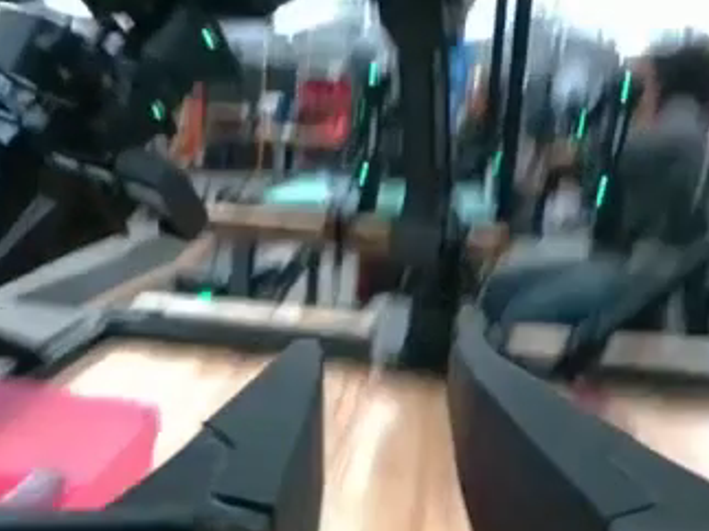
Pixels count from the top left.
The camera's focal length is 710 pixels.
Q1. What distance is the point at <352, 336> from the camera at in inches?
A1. 31.4 inches.

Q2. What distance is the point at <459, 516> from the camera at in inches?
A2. 19.1 inches.

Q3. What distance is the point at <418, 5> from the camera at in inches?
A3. 22.2 inches.

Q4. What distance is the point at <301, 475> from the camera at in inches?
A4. 3.0 inches.

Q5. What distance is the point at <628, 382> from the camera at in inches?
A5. 29.3 inches.

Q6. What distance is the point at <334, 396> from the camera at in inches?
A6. 26.5 inches.

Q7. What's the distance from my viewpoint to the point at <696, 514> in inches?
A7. 2.4 inches.

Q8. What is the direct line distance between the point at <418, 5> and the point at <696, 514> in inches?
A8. 21.8 inches.

